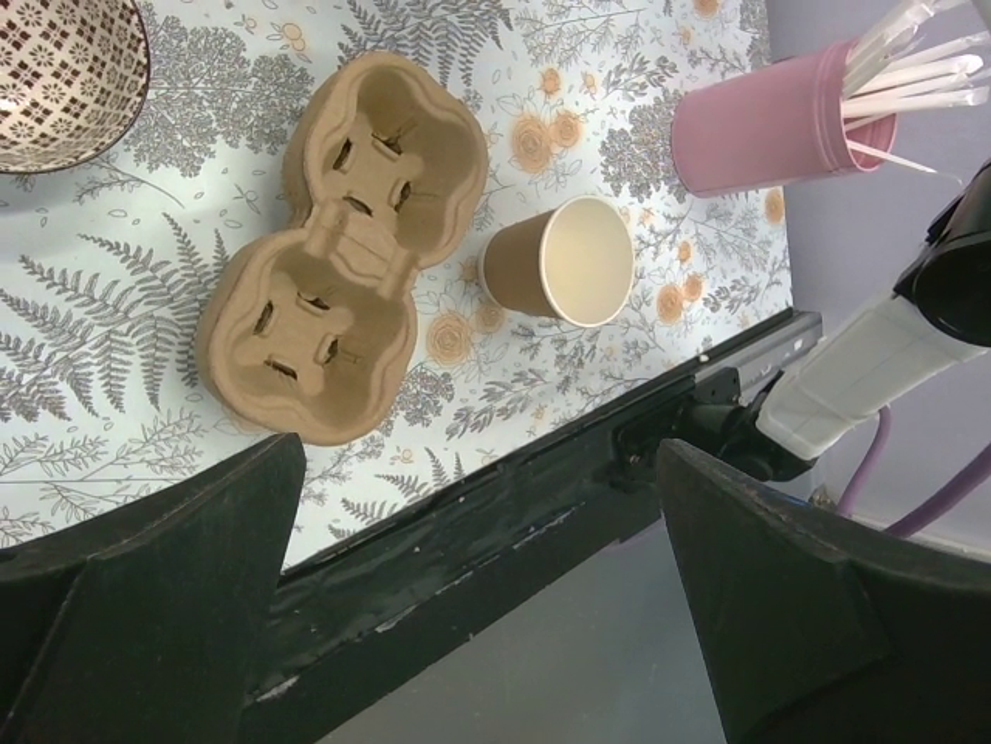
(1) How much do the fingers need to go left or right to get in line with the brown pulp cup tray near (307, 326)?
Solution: About 104 millimetres to the left, I think.
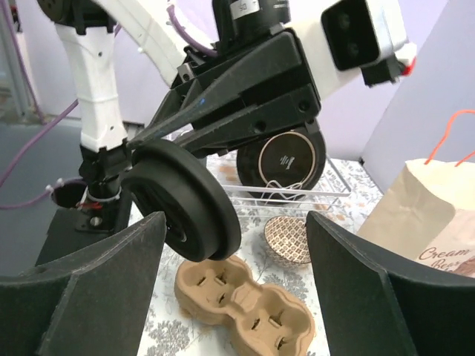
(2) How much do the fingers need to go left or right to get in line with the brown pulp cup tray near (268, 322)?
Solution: About 48 millimetres to the right, I think.
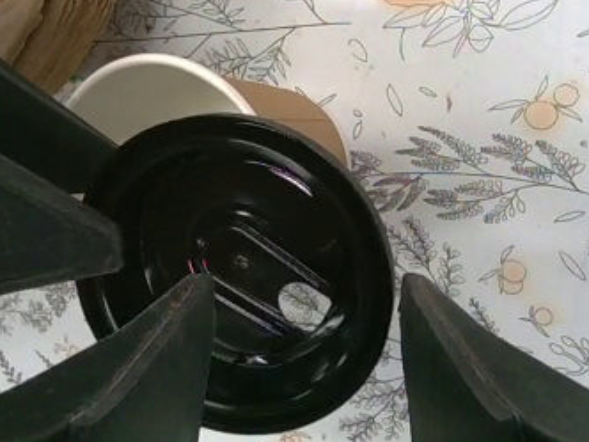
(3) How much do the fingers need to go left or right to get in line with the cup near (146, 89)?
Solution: About 52 millimetres to the left, I think.
